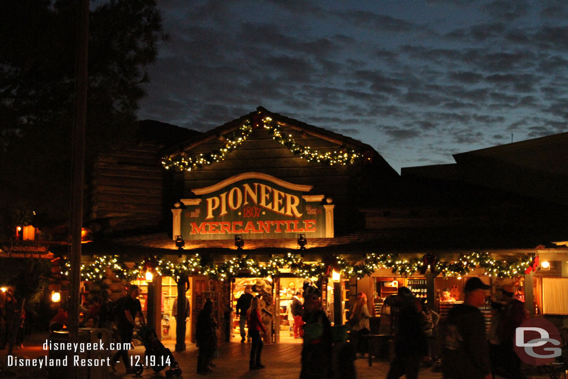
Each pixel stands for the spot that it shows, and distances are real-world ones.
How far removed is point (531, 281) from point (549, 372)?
155 inches

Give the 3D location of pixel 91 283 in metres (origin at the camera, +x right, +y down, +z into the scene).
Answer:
(-6.29, 3.07, 22.09)

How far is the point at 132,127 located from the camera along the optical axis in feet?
50.4

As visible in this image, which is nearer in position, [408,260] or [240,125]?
[408,260]

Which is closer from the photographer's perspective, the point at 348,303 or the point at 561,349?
the point at 561,349

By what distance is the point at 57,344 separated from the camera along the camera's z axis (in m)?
12.5

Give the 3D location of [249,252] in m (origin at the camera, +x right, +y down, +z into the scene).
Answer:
(-0.92, 1.71, 18.22)

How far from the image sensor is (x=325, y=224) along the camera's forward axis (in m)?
19.4

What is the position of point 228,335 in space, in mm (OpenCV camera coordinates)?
(-1756, 4613, 21281)

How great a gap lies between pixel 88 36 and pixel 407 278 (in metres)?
12.7

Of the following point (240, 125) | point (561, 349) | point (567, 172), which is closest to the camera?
point (561, 349)

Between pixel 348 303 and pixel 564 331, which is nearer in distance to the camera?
pixel 564 331

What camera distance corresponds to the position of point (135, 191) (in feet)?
74.1

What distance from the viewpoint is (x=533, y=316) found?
1678cm

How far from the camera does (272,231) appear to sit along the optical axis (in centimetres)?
1980

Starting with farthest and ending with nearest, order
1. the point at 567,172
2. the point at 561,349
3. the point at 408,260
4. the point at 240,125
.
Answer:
the point at 567,172
the point at 240,125
the point at 408,260
the point at 561,349

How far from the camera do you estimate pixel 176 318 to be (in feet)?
63.9

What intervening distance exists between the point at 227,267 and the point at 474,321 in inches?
480

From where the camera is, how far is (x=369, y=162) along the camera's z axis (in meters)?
20.2

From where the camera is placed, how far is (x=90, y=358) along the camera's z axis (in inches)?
485

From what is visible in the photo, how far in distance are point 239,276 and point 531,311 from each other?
8761mm

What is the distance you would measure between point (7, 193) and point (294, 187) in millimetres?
8316

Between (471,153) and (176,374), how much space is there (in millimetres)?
18043
